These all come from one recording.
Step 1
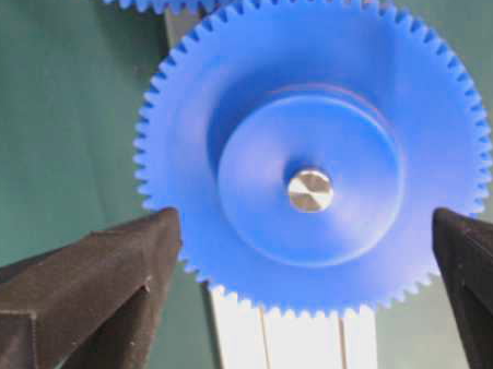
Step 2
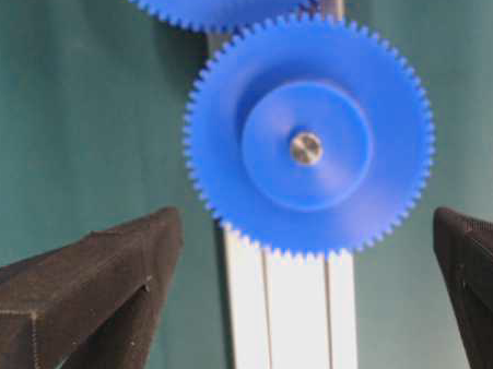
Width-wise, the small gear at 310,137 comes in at 10 cm.
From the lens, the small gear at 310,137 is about 26 cm away.
